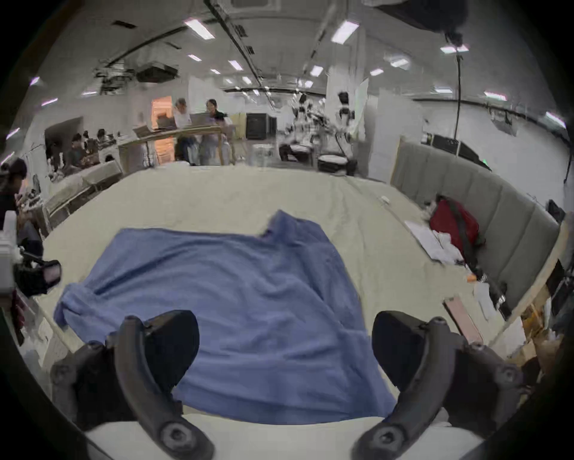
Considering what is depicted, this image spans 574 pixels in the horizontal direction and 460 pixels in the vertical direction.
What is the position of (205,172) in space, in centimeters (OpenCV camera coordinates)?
(-49.1, -35.1, 91.7)

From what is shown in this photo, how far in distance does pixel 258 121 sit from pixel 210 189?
25.704 ft

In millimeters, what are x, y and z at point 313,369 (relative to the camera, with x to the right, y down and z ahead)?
(37, 196, 187)

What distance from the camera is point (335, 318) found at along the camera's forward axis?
25.2cm

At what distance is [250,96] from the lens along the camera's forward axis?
6219mm

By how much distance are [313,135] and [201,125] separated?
275.5 centimetres

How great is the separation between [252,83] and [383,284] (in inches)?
358.66

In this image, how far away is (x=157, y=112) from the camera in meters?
4.699

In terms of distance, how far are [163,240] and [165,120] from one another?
2.332 meters

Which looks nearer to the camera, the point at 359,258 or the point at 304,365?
the point at 304,365

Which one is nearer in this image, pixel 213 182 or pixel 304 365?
pixel 304 365

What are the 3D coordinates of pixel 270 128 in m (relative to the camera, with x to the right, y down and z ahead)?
(-0.753, -4.708, 6.942)

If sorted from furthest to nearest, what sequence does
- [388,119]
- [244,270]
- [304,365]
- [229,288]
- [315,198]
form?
[388,119]
[315,198]
[244,270]
[229,288]
[304,365]

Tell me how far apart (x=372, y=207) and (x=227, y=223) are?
59.1cm

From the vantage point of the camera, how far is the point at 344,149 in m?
2.733

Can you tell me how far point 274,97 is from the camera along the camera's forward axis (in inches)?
249.80

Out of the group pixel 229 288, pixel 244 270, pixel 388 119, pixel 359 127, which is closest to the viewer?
pixel 229 288

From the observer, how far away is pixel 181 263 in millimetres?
325

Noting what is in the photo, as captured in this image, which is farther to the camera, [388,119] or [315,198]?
[388,119]

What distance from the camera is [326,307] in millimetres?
266

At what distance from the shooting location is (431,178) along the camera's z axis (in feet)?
2.199

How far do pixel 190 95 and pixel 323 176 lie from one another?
716.6 cm

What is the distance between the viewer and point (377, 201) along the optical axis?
75.9 cm
